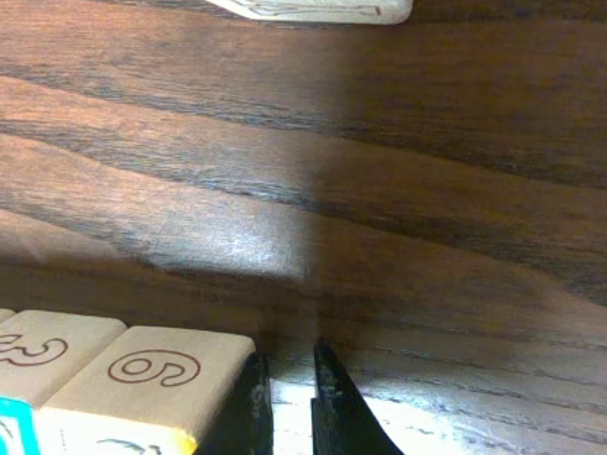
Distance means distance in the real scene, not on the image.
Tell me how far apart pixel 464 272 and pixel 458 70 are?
1.39 inches

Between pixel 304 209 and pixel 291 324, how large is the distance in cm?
2.4

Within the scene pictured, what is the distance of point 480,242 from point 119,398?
6.8cm

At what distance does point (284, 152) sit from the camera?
0.088m

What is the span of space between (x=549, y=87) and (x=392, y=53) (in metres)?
0.025

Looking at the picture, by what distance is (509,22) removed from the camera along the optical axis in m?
0.075

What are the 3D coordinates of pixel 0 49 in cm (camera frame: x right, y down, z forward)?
(-6.3, -3.7, 9.4)

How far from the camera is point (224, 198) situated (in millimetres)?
93

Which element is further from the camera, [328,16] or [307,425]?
[307,425]

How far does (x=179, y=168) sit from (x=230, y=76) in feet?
0.069

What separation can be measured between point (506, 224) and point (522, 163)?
0.011m

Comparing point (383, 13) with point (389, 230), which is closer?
point (383, 13)

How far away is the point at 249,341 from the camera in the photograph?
99mm

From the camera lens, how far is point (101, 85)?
3.61 inches

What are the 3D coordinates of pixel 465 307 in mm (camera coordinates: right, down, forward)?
(30, 15, 89)

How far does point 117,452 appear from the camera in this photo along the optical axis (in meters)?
0.077

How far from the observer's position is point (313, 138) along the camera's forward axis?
86mm

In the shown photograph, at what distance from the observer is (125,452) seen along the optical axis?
76 mm

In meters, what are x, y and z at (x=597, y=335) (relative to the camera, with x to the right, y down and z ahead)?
(0.051, 0.019, 0.086)

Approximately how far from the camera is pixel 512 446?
0.312 feet
